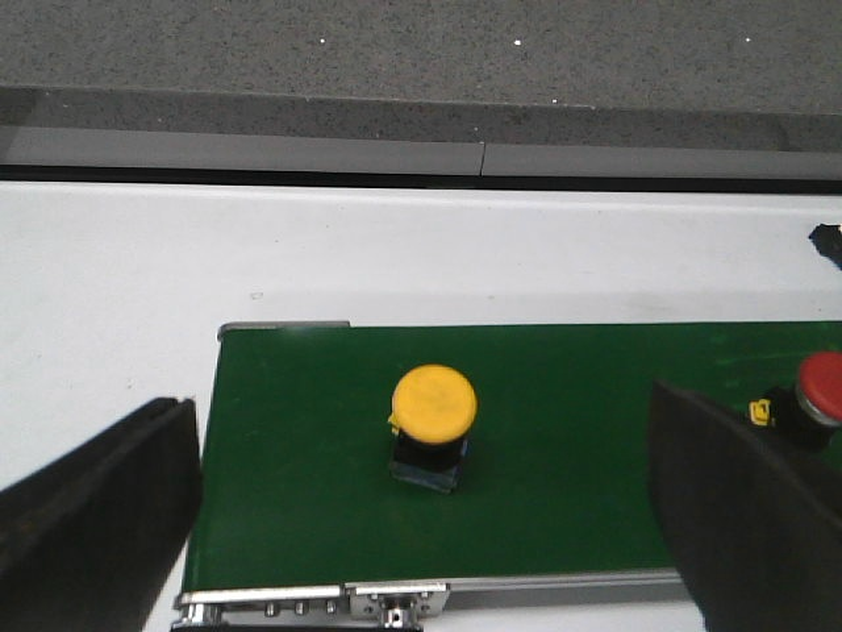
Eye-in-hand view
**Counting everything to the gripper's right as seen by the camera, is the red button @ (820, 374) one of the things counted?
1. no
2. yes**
2

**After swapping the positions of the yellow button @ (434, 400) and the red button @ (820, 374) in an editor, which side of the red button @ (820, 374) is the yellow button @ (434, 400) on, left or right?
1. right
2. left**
1

